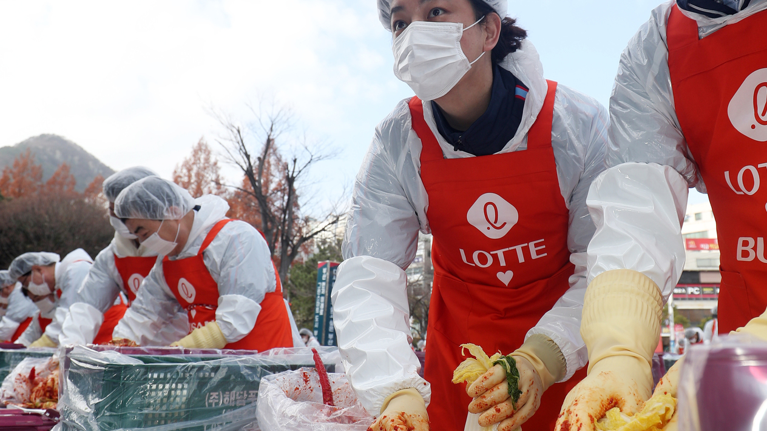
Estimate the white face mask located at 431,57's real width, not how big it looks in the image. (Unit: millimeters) 164 mm.
